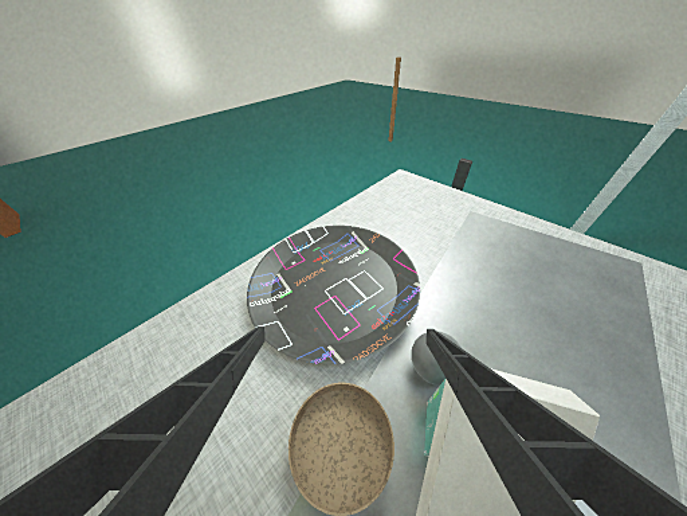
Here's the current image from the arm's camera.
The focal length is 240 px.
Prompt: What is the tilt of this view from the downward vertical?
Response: 44 deg

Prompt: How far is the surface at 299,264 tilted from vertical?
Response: 90 deg

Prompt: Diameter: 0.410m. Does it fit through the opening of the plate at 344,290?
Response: nope

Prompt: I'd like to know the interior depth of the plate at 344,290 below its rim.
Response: 0.015m

